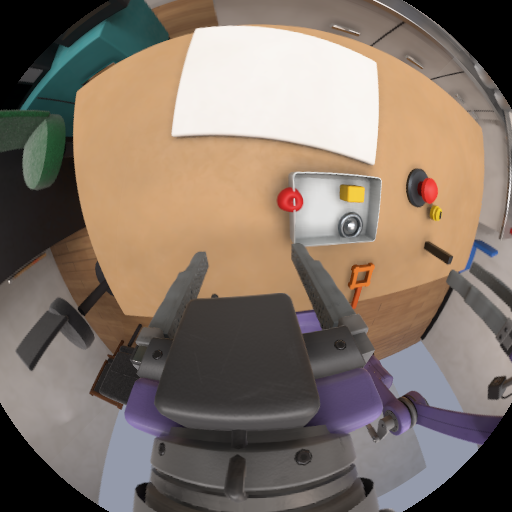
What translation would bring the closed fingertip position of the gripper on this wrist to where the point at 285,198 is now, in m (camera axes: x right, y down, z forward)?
(0.064, -0.111, 0.161)

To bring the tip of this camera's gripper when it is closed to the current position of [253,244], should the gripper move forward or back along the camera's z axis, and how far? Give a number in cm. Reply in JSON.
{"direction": "forward", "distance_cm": 25.9}

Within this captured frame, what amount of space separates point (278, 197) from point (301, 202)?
1.87 inches

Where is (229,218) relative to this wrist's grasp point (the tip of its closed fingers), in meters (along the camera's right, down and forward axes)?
(-0.054, -0.085, 0.229)

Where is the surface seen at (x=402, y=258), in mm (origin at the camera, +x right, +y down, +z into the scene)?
(502, 9, 465)

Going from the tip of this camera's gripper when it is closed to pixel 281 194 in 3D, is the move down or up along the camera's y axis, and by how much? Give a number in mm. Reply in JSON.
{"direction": "up", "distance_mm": 122}

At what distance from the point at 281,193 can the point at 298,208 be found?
0.046 meters

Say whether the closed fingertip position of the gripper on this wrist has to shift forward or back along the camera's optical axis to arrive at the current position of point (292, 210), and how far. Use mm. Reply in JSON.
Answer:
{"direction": "forward", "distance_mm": 177}

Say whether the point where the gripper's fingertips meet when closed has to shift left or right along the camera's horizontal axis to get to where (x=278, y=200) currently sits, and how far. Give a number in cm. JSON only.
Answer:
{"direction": "right", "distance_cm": 5.2}

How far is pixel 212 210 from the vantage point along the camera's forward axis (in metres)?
0.387

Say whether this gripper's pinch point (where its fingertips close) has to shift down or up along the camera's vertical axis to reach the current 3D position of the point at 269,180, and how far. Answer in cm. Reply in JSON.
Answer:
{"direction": "up", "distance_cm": 16.3}

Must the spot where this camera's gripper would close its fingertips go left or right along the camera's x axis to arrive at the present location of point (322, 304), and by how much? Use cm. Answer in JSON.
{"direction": "right", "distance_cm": 4.3}

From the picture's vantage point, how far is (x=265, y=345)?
0.112 feet

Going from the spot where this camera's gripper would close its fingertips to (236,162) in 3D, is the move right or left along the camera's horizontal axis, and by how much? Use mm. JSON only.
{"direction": "left", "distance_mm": 35}

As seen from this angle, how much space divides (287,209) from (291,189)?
0.136 feet

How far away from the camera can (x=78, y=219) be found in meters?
1.036

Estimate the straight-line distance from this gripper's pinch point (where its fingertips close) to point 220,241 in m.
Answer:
0.267

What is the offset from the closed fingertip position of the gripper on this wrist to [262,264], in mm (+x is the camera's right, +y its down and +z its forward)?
(23, 22, 284)

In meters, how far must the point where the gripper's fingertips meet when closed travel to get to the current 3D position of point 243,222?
0.247

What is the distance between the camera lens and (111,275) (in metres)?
0.455
